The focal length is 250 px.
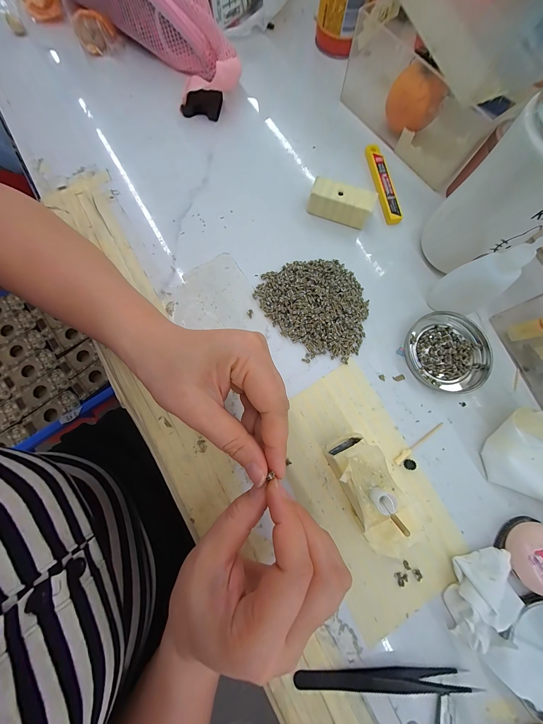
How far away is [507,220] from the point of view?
0.19m

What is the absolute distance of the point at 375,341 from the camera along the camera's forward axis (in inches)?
9.66

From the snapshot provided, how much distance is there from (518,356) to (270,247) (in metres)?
0.27

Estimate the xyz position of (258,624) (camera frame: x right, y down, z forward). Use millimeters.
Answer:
(-6, 120, 113)

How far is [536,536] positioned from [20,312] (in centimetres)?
83.1

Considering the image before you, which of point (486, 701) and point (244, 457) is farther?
point (486, 701)

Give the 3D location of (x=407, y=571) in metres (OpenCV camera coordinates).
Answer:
(0.111, 0.171, 0.202)

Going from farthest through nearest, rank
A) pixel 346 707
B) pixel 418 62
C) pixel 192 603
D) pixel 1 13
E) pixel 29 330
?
pixel 29 330
pixel 1 13
pixel 418 62
pixel 346 707
pixel 192 603

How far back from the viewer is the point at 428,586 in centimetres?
20.0

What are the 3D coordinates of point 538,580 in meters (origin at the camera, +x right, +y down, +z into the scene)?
(0.201, 0.165, 0.187)

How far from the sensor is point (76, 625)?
16.4 cm

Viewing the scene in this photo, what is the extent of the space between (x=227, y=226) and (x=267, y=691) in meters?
0.40

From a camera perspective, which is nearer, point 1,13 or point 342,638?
point 342,638

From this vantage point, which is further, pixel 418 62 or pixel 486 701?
pixel 418 62

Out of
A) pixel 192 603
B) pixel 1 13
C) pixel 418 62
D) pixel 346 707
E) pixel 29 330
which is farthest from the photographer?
pixel 29 330

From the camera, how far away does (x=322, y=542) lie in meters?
0.14

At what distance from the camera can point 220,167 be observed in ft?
0.92

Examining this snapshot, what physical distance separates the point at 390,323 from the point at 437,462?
0.444 ft

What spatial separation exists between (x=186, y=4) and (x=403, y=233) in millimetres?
330

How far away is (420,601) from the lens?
0.20 m

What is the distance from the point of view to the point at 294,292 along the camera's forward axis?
24.5 centimetres

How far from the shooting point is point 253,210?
27.4 cm
